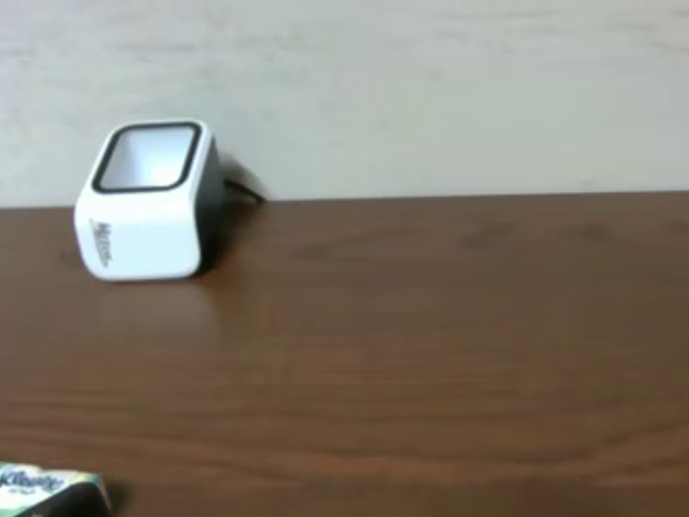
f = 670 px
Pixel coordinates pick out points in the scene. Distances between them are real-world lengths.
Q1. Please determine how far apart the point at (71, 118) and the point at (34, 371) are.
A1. The distance is about 27.4 cm.

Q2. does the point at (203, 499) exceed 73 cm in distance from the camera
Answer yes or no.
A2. No

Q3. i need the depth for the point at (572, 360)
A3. Maybe 37.4 cm.

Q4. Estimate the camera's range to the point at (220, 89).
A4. Maybe 59.2 cm.

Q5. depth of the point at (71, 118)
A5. Looks like 63.0 cm.

